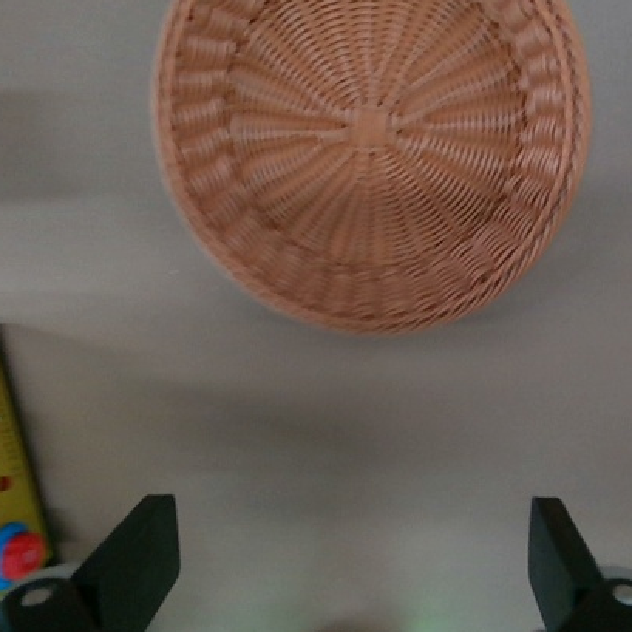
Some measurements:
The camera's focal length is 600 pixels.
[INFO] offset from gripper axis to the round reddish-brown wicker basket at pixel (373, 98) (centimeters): left: 1 and up: 16
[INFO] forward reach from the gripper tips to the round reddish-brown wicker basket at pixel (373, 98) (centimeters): 30
